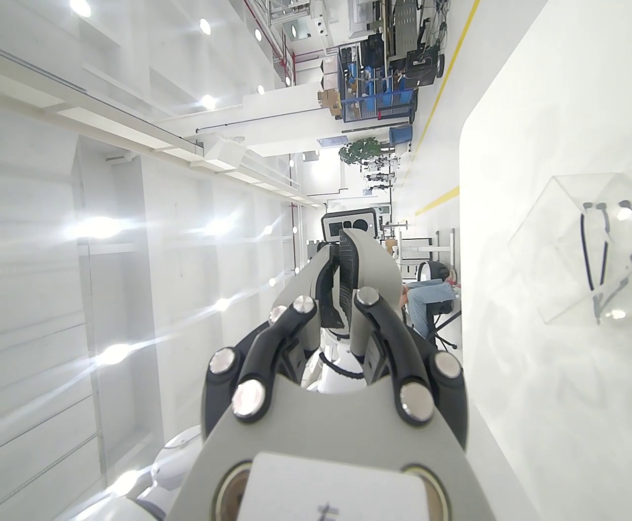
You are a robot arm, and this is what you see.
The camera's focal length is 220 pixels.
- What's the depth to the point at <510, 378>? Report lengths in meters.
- It's 0.315 meters away.
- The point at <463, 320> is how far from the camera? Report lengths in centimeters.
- I'd estimate 48.4 centimeters.
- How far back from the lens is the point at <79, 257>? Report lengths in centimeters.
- Somewhere near 304.0 centimeters.
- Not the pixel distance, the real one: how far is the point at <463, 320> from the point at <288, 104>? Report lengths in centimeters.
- roughly 568.8 centimeters
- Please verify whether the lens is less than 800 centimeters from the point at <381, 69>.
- Yes
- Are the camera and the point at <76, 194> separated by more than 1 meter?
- Yes
